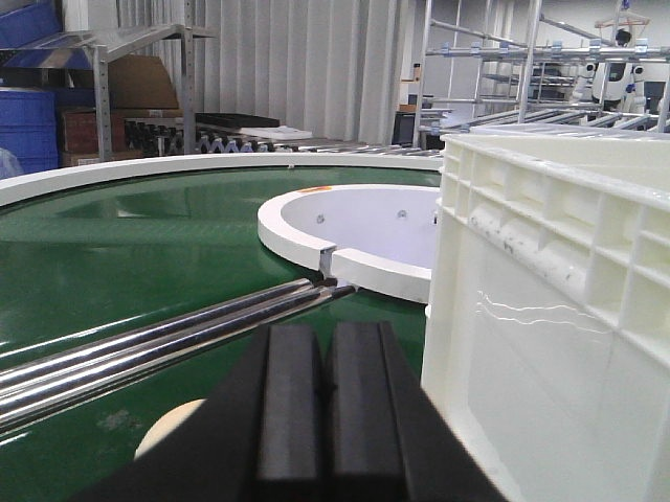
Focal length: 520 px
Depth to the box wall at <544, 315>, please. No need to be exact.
24 cm, roughly.
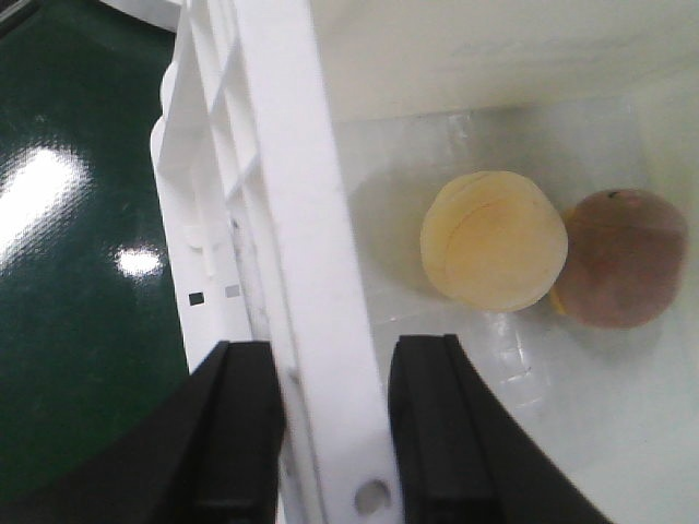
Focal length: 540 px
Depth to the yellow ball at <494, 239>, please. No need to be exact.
30 cm, roughly.
